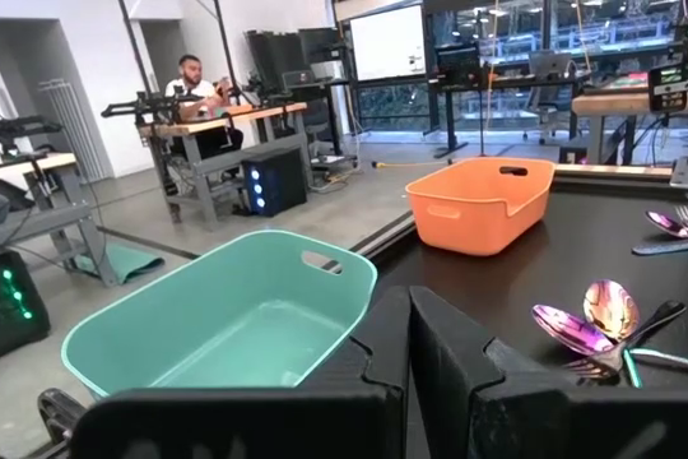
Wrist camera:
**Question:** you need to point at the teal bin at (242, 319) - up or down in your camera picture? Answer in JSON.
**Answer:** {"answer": "down"}

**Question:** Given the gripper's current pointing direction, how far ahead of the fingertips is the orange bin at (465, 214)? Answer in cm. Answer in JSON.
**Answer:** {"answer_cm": 37.3}

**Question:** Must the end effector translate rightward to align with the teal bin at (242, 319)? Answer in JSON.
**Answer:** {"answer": false}

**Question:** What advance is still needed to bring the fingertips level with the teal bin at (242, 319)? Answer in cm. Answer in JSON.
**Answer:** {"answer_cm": 24.9}

